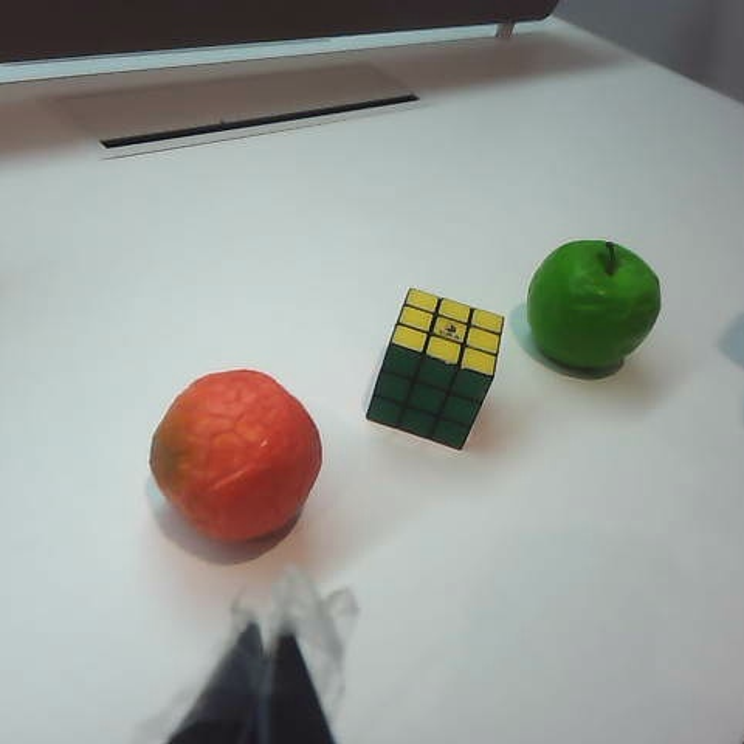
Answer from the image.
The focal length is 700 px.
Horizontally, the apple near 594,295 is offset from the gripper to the right.
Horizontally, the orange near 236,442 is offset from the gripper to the left.
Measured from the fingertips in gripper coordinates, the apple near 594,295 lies 6.4 inches to the right, 3.4 inches down and 13.1 inches forward.
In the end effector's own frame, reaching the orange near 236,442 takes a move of 1.3 inches to the left, 3.3 inches down and 6.7 inches forward.
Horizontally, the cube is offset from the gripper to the right.
